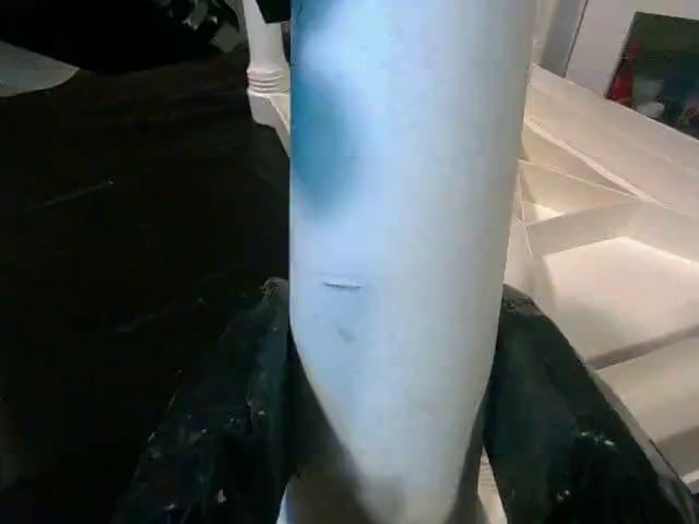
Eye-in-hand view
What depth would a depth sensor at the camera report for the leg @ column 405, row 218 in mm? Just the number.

65

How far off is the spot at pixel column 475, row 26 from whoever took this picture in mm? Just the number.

60

